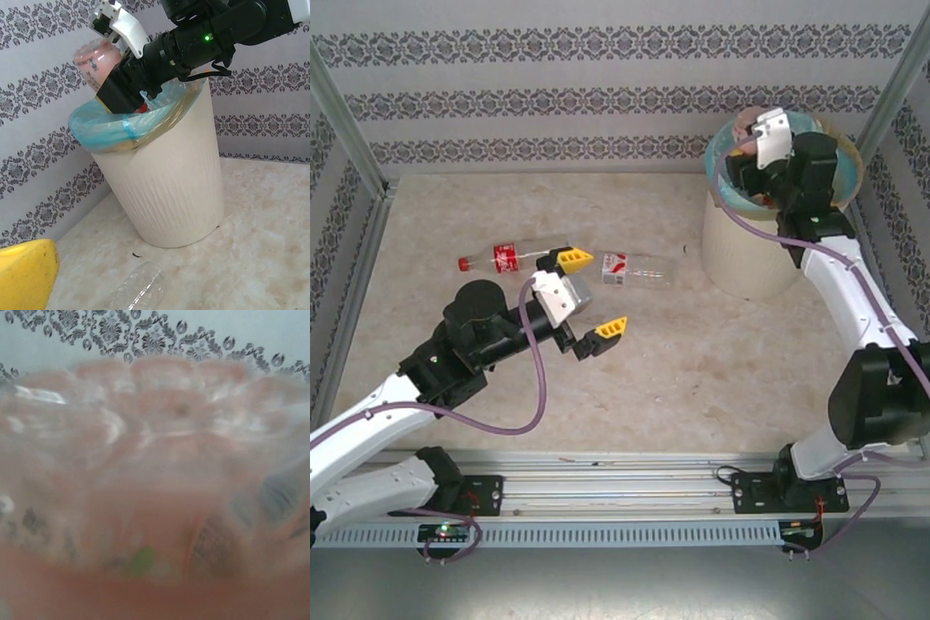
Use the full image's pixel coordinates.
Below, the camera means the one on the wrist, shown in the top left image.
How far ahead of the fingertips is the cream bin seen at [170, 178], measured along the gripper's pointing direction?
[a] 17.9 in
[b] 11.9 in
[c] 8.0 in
b
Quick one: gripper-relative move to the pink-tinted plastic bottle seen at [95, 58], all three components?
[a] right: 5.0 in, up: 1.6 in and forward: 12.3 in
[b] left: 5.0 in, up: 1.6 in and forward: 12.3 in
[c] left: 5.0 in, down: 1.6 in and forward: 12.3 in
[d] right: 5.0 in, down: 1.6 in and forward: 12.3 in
b
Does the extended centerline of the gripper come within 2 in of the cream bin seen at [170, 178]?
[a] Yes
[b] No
b
